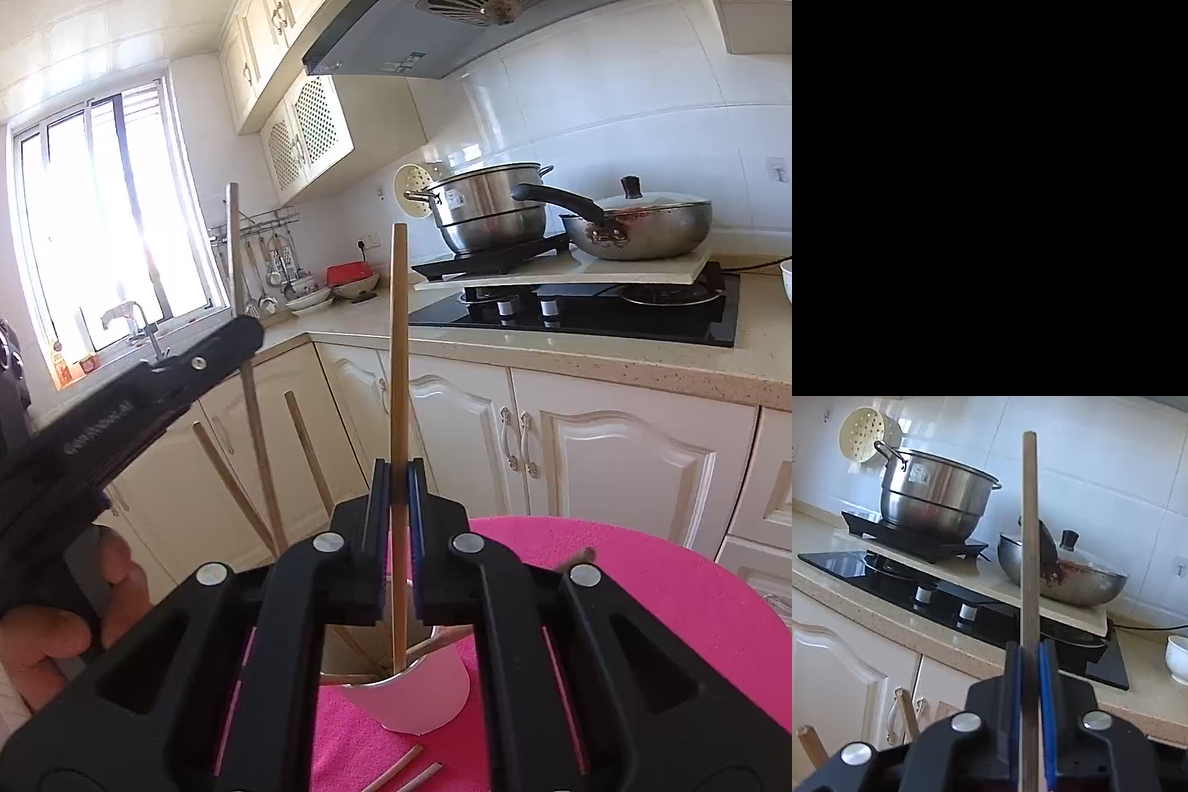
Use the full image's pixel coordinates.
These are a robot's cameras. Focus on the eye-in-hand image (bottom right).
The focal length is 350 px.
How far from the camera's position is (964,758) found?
2.95 inches

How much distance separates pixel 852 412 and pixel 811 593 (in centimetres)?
86.7

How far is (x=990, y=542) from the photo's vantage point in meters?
1.130

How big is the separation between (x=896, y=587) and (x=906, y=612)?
0.409 ft

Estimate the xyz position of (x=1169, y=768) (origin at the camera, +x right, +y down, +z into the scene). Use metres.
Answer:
(0.040, 0.042, 0.068)

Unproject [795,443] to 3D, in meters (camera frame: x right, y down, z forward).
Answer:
(-0.921, -0.661, 1.347)

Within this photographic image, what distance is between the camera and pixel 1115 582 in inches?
28.85

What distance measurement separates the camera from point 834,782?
0.198 feet

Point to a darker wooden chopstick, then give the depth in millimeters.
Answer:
(1030, 536), 131 millimeters

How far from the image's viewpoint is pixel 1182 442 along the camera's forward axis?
91.3 cm

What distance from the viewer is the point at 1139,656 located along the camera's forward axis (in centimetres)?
78.9

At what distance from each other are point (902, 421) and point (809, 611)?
33.36 inches

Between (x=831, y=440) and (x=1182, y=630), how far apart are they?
1.510 metres

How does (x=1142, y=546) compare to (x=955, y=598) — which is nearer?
(x=955, y=598)

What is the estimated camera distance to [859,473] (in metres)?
1.262

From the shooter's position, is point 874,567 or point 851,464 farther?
point 851,464

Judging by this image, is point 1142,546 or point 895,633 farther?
point 1142,546

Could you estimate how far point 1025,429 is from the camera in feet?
3.460
